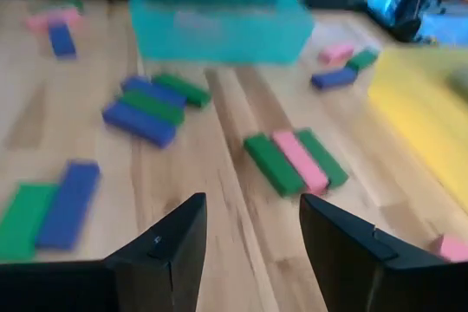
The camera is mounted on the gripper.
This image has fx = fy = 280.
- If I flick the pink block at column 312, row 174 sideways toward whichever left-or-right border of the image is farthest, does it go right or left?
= left
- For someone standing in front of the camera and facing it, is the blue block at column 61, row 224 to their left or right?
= right
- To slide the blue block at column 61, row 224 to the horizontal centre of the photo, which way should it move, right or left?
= right
